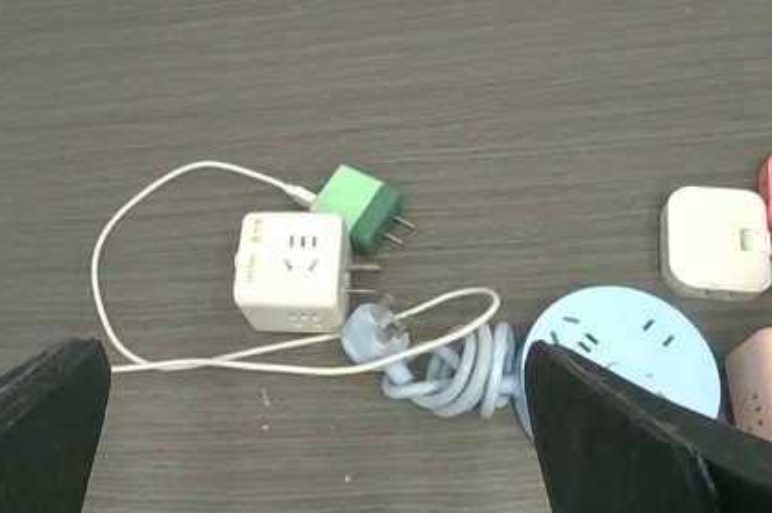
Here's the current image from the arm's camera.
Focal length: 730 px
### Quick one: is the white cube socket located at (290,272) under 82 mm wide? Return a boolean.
true

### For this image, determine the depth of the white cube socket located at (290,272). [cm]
It's about 38.9 cm away.

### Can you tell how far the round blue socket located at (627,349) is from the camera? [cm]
Looks like 37.6 cm.

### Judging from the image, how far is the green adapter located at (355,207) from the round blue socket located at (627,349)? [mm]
I get 170 mm.

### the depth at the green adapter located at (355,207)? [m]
Its depth is about 0.433 m.

